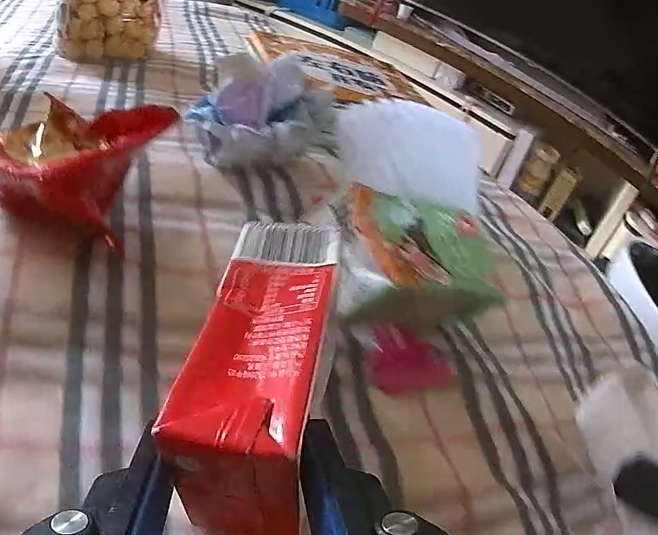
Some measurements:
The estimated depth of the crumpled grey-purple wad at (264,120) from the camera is 0.253 meters.
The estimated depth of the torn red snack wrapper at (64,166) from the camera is 0.147 meters.
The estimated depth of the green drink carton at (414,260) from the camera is 0.185 meters.
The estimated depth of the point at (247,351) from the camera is 0.109 meters.
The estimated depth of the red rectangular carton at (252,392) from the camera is 0.100 meters.
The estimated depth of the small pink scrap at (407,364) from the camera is 0.193 meters.
